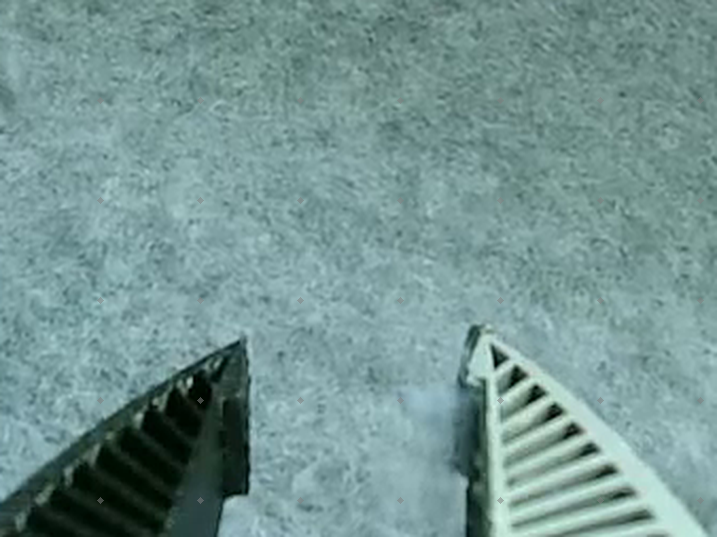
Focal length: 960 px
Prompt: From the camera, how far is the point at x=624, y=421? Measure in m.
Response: 0.21 m

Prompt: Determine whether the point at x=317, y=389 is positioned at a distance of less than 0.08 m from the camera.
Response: no

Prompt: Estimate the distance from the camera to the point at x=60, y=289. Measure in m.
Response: 0.18 m

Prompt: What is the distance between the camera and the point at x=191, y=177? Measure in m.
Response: 0.20 m

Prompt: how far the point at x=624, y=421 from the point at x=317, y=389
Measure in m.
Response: 0.07 m

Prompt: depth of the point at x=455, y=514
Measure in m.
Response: 0.19 m

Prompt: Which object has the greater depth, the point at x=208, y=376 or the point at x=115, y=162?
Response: the point at x=115, y=162

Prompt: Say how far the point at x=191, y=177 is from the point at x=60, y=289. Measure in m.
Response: 0.04 m

